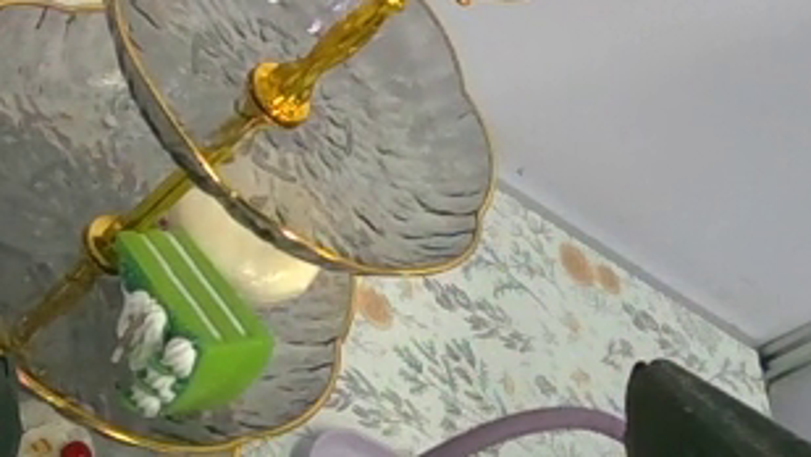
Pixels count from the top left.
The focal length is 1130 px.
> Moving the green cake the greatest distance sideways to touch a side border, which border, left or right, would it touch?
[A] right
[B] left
A
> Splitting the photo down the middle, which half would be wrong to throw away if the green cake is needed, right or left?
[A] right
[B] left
B
